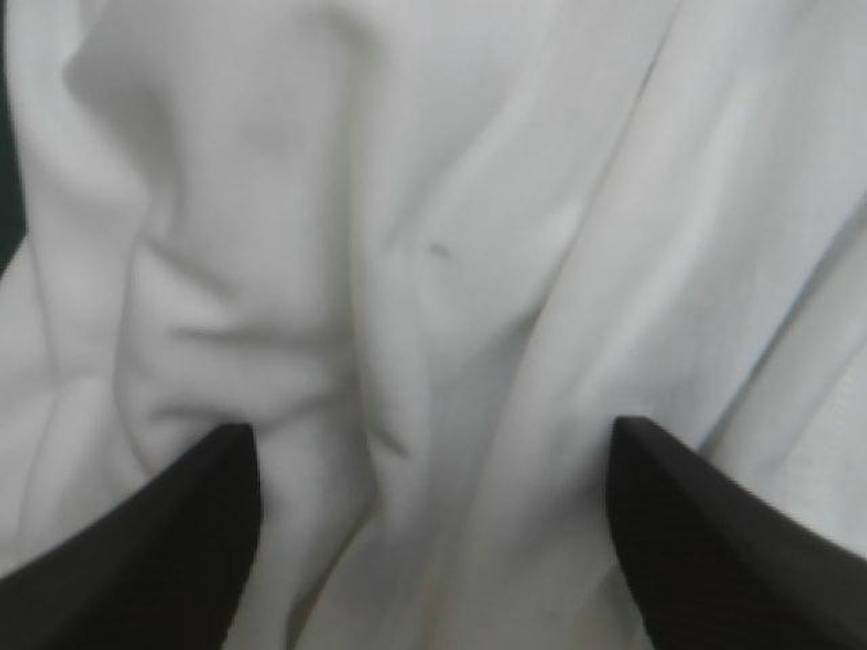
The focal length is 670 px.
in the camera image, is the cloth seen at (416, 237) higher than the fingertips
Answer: Yes.
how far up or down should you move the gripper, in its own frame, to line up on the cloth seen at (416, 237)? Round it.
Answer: 4 cm up.
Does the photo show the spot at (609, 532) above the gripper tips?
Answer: No.
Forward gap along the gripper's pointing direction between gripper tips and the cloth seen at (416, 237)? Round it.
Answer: About 1 cm.
